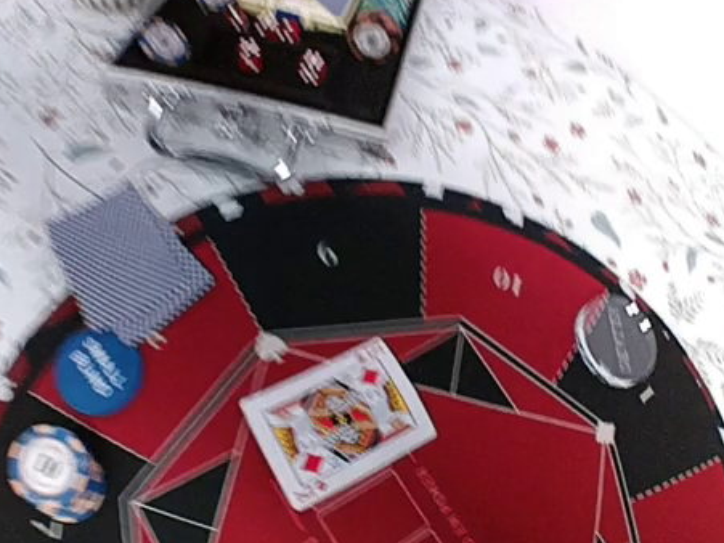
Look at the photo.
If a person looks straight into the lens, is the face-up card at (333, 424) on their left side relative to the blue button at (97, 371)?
yes
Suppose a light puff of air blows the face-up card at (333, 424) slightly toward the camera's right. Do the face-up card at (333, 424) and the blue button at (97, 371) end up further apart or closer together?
further apart
